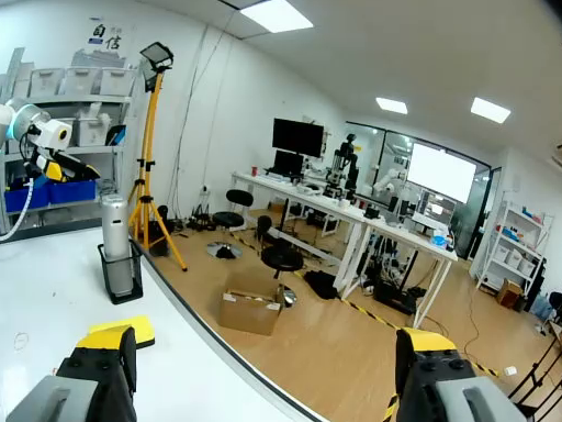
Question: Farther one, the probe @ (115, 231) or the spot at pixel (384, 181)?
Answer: spot at pixel (384, 181)

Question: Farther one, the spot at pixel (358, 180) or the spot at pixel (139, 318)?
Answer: spot at pixel (358, 180)

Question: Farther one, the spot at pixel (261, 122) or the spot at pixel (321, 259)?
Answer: spot at pixel (261, 122)

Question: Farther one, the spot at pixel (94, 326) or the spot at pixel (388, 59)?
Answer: spot at pixel (388, 59)

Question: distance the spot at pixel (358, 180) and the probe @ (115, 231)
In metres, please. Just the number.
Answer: 5.84

